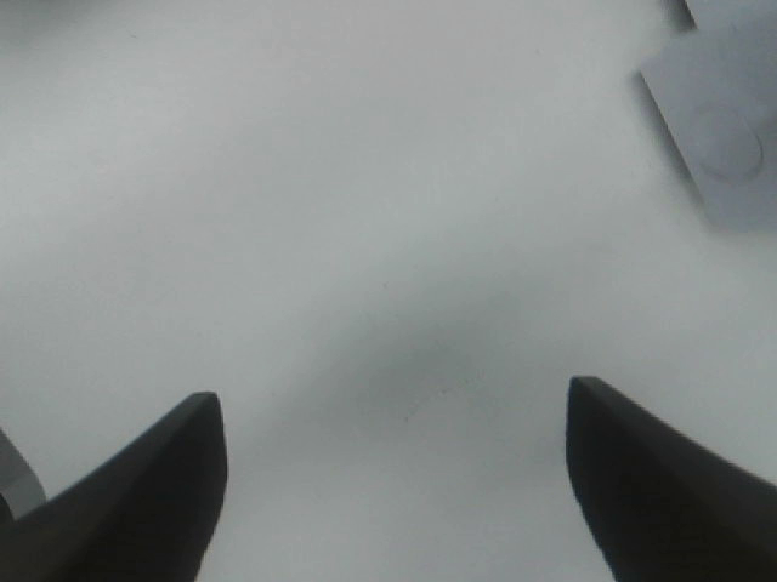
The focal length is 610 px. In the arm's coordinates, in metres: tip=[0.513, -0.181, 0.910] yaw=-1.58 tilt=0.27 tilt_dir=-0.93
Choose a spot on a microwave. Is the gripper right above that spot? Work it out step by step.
Microwave: at (716, 133)
Spot straight below the gripper: (314, 285)
Error right in the picture ≈ 0.157 m
Error up in the picture ≈ 0.066 m
Picture right, in the arm's axes = (cos(yaw), sin(yaw)) = (cos(-1.58), sin(-1.58)) = (-0.009, -1.000)
Picture up, in the arm's axes = (-sin(yaw), cos(yaw)) = (1.000, -0.009)
Move = error right × picture right + error up × picture up = 0.157 × (-0.009, -1.000) + 0.066 × (1.000, -0.009) = (0.065, -0.158) m
Target = tip + move = (0.513, -0.181) + (0.065, -0.158) = (0.578, -0.339) m
Distance to move = √(0.065² + (-0.158)²) = 0.171 m
Lined up (within 0.02 m)? 0.171 ≥ 0.02, so no
